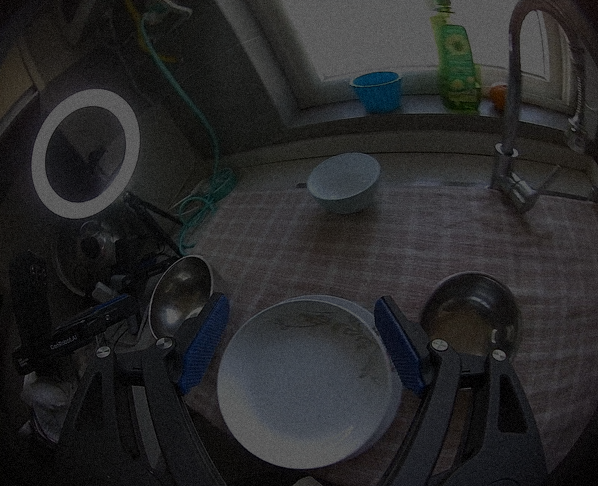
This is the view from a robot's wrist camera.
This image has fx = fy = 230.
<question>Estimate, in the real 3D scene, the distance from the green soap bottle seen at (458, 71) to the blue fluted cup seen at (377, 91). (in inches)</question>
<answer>6.7 inches.</answer>
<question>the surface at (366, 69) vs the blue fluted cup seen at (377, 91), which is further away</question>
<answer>The surface at (366, 69).</answer>
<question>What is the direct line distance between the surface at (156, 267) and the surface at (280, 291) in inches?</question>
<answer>12.0 inches.</answer>
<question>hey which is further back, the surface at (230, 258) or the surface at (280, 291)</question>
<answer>The surface at (230, 258).</answer>
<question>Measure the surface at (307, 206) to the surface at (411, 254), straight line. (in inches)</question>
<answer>7.7 inches.</answer>
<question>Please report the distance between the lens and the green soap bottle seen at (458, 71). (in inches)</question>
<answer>10.1 inches.</answer>
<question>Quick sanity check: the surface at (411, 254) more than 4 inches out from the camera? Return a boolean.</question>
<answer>True</answer>
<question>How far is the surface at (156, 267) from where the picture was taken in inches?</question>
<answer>16.8 inches.</answer>
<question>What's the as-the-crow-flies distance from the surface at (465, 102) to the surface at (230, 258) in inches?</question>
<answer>21.4 inches.</answer>
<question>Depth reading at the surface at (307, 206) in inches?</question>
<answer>15.6 inches.</answer>
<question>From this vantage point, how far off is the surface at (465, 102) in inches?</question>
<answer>11.8 inches.</answer>
